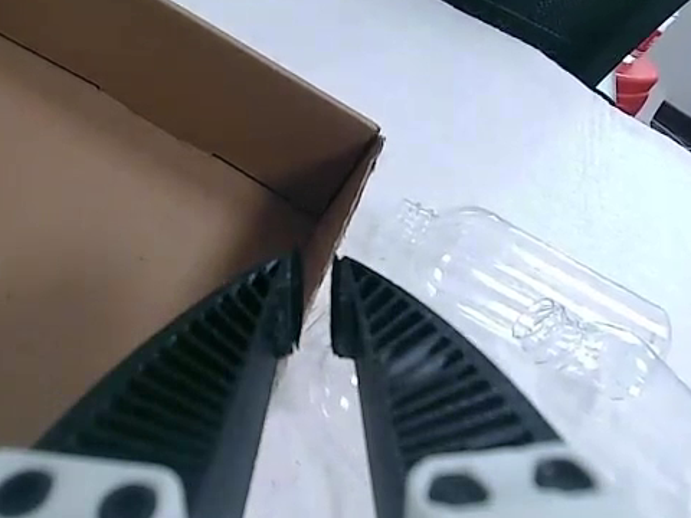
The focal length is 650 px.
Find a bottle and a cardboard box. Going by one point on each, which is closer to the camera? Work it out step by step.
Bottle: pixel (576, 323), depth ≈ 30.1 cm
Cardboard box: pixel (89, 157), depth ≈ 23.7 cm
Depths: 23.7 < 30.1
Answer: cardboard box
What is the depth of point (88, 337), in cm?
19.9
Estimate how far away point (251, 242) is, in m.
0.245
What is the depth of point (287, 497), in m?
0.198
